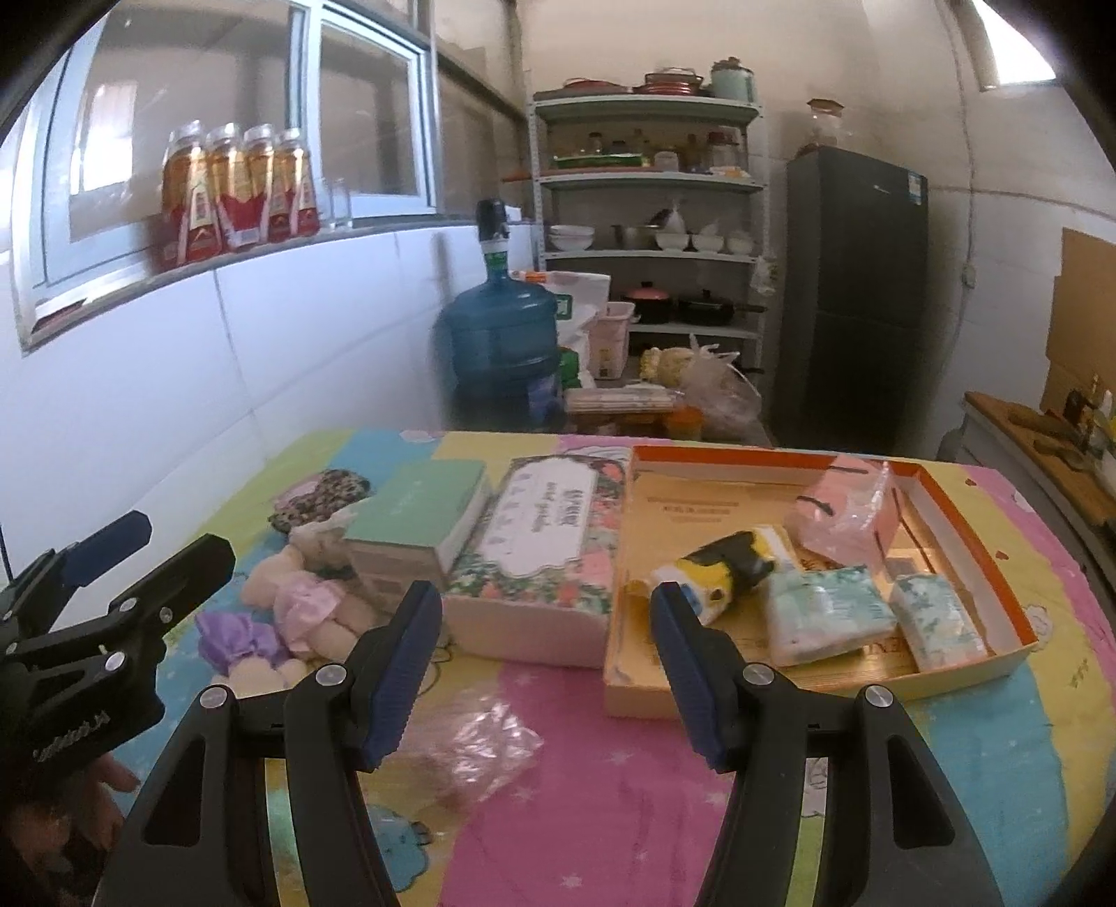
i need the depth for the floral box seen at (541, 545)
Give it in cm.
About 22.2 cm
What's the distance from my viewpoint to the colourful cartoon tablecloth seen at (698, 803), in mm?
About 144 mm
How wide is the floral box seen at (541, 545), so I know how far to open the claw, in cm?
About 8.0 cm
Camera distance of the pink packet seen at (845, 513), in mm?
About 245 mm
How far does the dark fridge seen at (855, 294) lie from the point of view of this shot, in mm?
About 1301 mm
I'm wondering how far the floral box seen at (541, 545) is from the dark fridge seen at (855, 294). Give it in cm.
About 182.2 cm
